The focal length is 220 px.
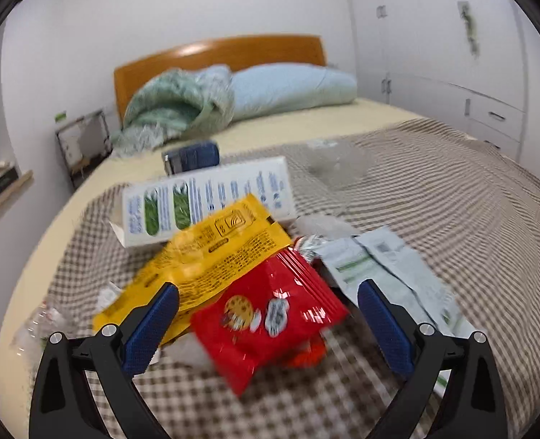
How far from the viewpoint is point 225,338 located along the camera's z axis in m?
0.124

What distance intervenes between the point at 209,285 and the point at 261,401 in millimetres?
99

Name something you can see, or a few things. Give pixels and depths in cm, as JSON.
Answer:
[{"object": "pale green-printed paper bag", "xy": [386, 268], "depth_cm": 15.9}, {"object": "red cookie wrapper", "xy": [267, 314], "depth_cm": 12.2}, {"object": "yellow foil packet", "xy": [206, 264], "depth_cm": 16.8}]

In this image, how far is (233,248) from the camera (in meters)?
0.171

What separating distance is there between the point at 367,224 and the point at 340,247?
5.36 inches

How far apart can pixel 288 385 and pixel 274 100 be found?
43.94 inches

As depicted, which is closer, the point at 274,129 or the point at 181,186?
the point at 181,186

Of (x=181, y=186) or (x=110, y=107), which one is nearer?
(x=181, y=186)

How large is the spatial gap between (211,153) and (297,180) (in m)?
0.209

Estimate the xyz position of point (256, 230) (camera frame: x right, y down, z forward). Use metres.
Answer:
(-0.011, 0.009, 0.179)

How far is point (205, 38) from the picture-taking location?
1204 mm

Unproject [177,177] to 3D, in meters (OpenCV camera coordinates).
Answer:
(-0.095, -0.043, 0.213)

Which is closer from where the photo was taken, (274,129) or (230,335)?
(230,335)

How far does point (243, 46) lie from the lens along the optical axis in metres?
1.291

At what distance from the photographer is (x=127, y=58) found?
3.420 feet

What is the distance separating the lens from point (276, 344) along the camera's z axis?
11.1cm

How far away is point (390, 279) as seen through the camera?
5.90 inches

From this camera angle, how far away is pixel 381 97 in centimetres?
161.3
